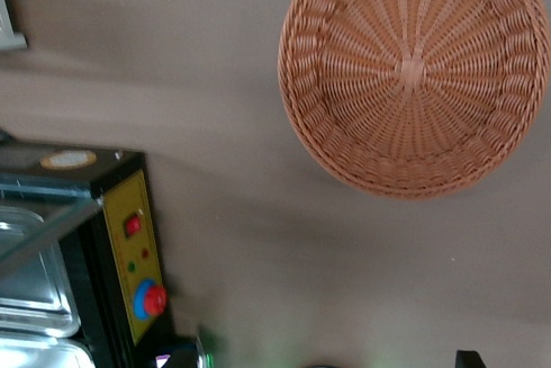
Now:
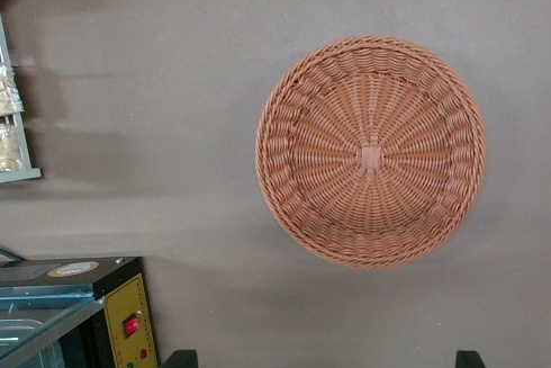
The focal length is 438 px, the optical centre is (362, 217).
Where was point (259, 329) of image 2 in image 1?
[265, 241]
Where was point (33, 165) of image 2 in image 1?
[15, 31]
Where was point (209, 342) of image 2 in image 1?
[212, 248]
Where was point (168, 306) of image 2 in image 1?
[170, 207]
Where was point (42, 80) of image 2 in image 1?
out of view
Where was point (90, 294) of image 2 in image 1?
[87, 192]
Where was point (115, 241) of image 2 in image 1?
[113, 131]
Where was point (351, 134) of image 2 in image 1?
[392, 42]
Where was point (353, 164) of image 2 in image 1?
[389, 79]
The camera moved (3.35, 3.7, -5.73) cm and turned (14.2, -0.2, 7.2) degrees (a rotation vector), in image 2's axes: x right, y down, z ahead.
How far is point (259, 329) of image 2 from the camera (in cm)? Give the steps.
Match in image 1: (265, 241)
Lens distortion: small
Without the rotation = (265, 241) rotated by (-14.2, 0.2, -7.2) degrees = (273, 366)
Disparity in y = 366 - 329 = 37 px
Pixels from centre = 366 - 217 = 149 px
Depth = (focal length * move down - pixels from centre * move ahead) / disparity = (438 * 3.7 - 149 * (-5.73)) / 37 = (1620.6 - (-853.77)) / 37 = 2474.37 / 37 = 66.9 cm
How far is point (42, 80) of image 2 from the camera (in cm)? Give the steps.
Match in image 1: out of view, so can't triangulate
Depth by eye ~ 60.2 cm
